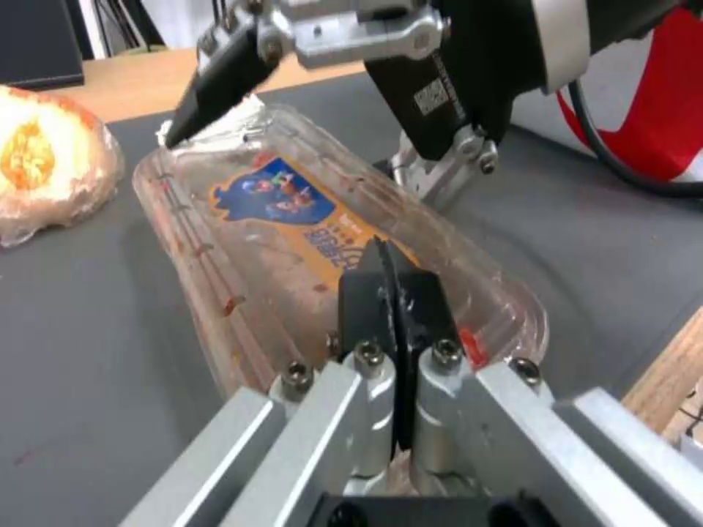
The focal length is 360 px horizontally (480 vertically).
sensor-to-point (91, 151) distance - 23.2 centimeters
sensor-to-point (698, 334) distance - 16.3 centimeters
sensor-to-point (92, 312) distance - 17.6 centimeters
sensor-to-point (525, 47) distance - 11.7 centimeters
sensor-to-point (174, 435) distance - 13.4 centimeters
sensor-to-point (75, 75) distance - 42.9 centimeters
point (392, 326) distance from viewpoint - 10.5 centimeters
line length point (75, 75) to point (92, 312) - 38.0 centimeters
